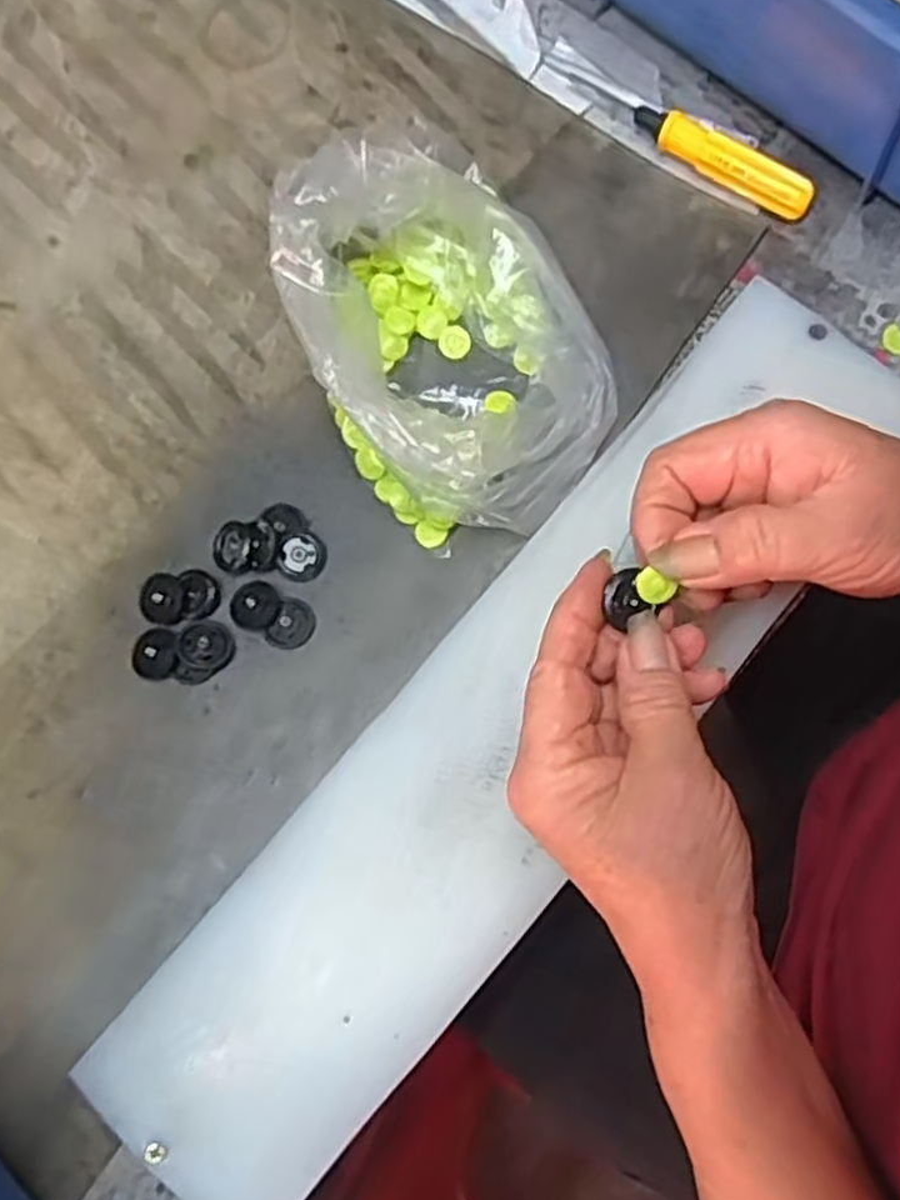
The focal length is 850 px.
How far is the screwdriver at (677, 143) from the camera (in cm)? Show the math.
Edges: (542, 54), (810, 211)
Real span parallel to the image plane ≈ 13.2 cm
Apparent span = sqrt((810 - 542)^2 + (211 - 54)^2) = 311 px
Distance from the camera = focal length * real span / apparent span = 850 * 13.2 / 311 = 36.1 cm
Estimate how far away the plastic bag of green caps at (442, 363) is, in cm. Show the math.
Edges: (338, 135), (537, 529)
Real span parallel to the image plane ≈ 16.8 cm
Apparent span = sqrt((537 - 338)^2 + (529 - 135)^2) = 441 px
Distance from the camera = focal length * real span / apparent span = 850 * 16.8 / 441 = 32.4 cm
